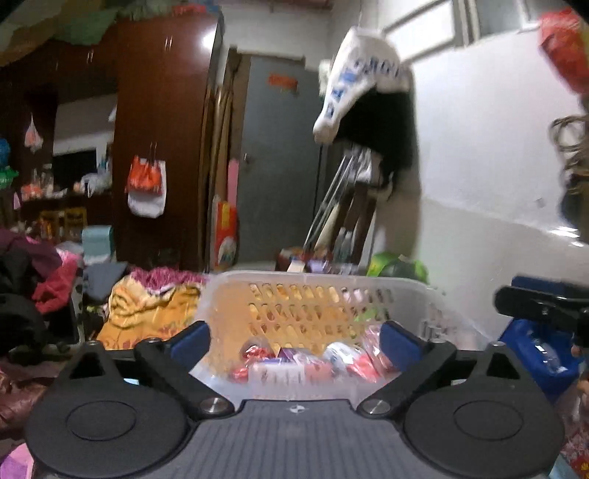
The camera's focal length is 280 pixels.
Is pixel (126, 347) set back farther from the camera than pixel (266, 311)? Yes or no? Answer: Yes.
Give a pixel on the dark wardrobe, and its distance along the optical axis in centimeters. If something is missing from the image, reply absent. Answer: (158, 129), 183.7 cm
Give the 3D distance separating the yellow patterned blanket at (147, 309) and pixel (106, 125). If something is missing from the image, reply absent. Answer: 238.2 cm.
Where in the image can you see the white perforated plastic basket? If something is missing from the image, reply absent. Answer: (316, 283)
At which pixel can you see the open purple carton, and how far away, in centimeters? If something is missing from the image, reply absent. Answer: absent
